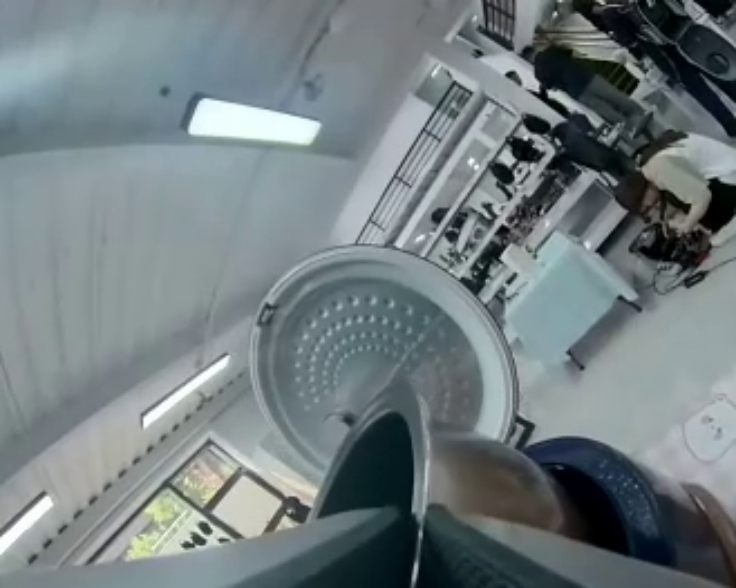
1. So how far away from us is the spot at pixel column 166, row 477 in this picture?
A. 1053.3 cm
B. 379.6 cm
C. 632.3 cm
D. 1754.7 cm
B
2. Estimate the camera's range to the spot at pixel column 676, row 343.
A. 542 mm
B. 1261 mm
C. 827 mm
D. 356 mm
B
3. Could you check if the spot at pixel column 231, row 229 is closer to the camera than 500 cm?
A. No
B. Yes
B
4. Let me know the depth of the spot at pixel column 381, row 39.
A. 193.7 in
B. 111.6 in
B
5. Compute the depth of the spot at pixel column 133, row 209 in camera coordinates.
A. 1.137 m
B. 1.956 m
B
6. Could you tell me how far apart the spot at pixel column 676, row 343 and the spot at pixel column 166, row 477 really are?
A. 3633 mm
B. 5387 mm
B
